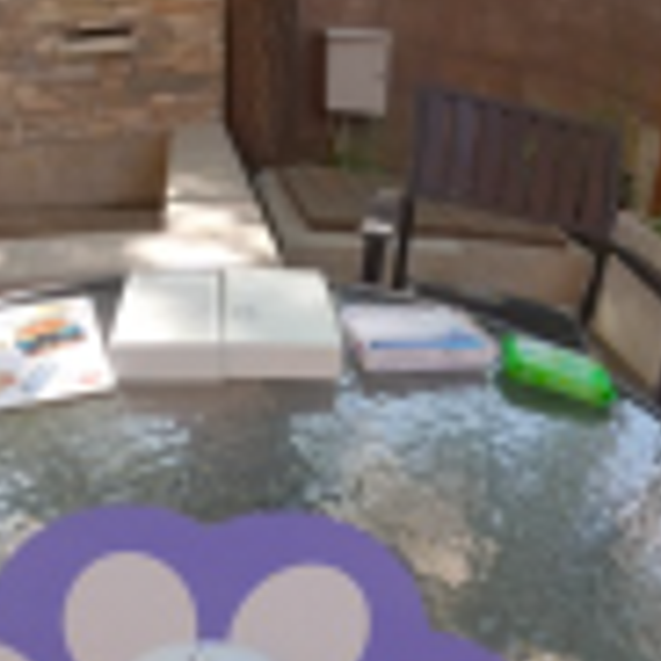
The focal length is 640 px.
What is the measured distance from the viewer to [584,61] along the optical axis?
3360 mm

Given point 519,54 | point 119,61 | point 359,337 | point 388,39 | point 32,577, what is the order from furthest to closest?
point 519,54
point 388,39
point 119,61
point 359,337
point 32,577

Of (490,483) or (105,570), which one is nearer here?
(105,570)

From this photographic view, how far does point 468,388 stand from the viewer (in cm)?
44.1

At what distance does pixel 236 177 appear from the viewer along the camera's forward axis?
6.369 ft

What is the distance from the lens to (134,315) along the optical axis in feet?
1.391

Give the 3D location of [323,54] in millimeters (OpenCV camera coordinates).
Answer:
(19, -1442, 3085)

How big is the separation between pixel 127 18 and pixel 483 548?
294.2cm

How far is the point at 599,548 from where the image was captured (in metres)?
0.316

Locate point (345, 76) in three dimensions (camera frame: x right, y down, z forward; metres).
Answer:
(0.118, -1.281, 3.013)

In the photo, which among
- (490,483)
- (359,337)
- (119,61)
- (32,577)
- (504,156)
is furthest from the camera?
(119,61)

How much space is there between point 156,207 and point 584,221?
2.204m

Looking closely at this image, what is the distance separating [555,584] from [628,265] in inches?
44.06

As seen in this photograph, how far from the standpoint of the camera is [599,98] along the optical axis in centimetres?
347.1

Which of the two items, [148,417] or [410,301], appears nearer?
[148,417]

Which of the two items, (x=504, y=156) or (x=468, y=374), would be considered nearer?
(x=468, y=374)

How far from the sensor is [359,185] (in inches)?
107.90

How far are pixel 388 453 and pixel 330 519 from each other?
68 mm

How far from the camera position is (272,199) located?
2537 mm

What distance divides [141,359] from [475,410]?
222 millimetres

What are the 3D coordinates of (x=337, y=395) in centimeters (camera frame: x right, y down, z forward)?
(0.5, 4.2, 41.2)

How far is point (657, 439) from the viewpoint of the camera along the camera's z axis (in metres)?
0.422

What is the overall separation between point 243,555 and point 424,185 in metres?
1.175
